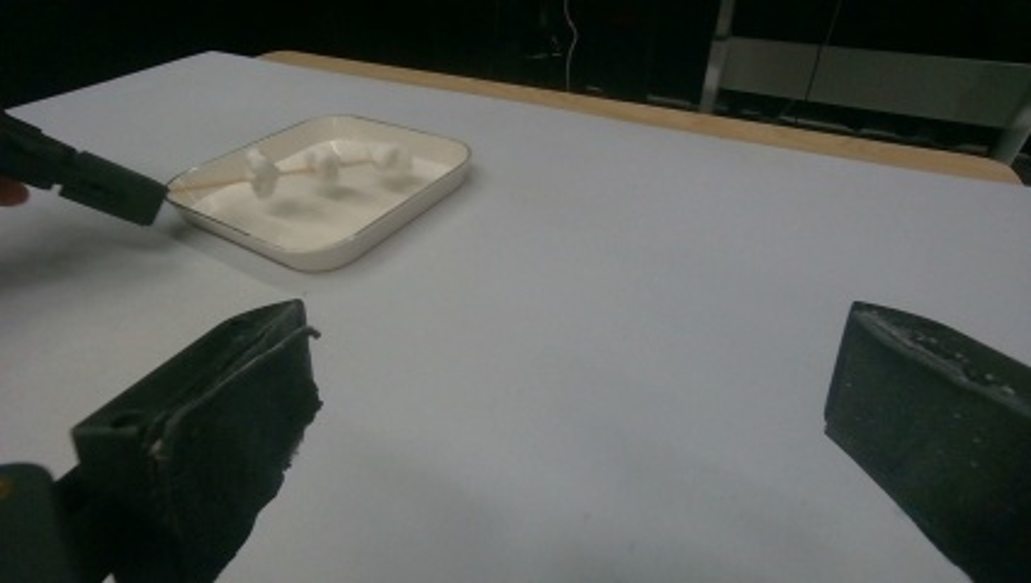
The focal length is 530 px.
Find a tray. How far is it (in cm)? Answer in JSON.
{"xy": [368, 244], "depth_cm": 28.5}
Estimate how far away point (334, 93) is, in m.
0.50
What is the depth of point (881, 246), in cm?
28.2
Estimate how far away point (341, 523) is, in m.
0.17
